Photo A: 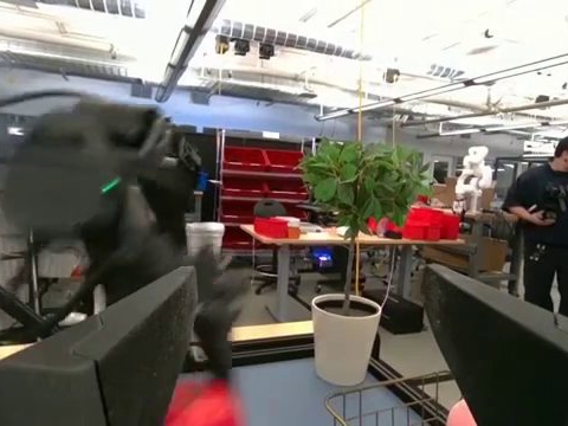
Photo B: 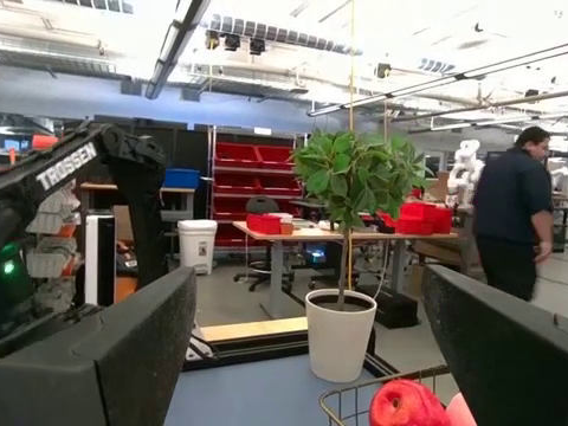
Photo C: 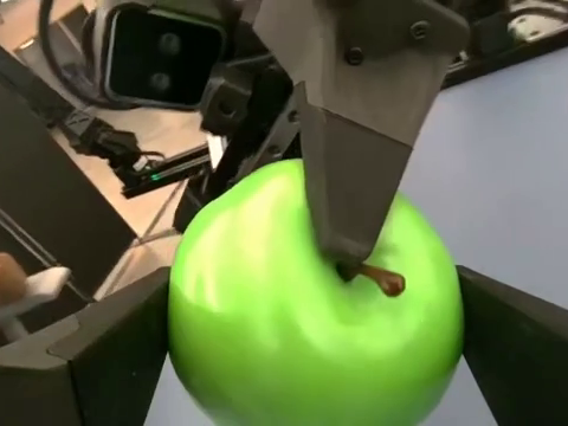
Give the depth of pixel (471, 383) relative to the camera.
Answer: 0.22 m
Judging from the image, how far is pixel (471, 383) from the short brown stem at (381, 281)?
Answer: 0.18 m
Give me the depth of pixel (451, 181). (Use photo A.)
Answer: 3.50 m
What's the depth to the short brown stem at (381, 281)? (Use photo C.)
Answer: 0.08 m
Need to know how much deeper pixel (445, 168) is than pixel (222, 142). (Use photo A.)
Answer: 0.96 m
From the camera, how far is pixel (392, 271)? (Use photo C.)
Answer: 0.09 m
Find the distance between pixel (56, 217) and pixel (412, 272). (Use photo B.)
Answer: 3.03 m
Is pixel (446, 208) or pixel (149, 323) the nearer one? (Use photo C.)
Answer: pixel (149, 323)
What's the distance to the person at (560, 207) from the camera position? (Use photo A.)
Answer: 2.54 m
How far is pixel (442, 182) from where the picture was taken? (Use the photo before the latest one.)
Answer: 3.49 m
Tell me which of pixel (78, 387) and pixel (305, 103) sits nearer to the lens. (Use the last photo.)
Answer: pixel (78, 387)
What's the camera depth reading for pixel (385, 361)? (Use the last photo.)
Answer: 0.08 m
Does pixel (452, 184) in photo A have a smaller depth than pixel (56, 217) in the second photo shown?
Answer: nope
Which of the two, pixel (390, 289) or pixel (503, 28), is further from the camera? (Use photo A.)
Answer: pixel (503, 28)
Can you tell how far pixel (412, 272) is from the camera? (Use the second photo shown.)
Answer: 3.69 m
